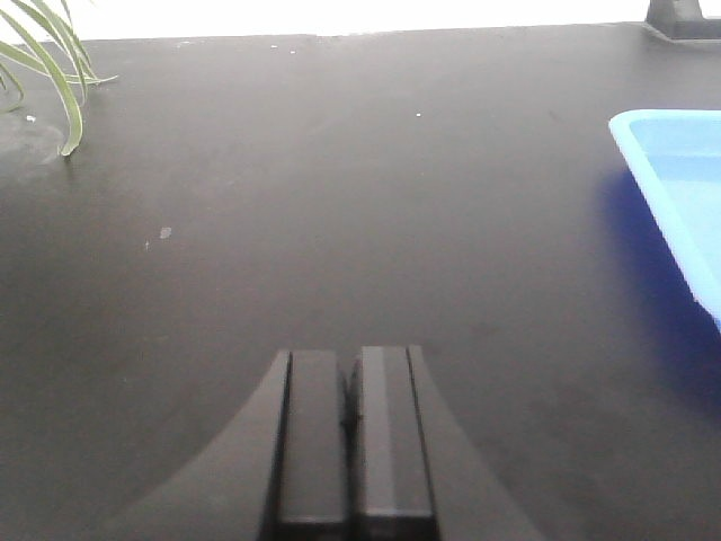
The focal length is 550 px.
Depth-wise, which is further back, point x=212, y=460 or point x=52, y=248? Point x=52, y=248.
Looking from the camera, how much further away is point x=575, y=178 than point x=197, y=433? 6.6 inches.
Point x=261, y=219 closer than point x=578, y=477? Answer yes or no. No.
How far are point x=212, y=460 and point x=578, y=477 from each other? 8.0 inches.
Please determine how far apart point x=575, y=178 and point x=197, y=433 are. 12.8 inches.
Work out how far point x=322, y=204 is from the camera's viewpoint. 16.4 inches.
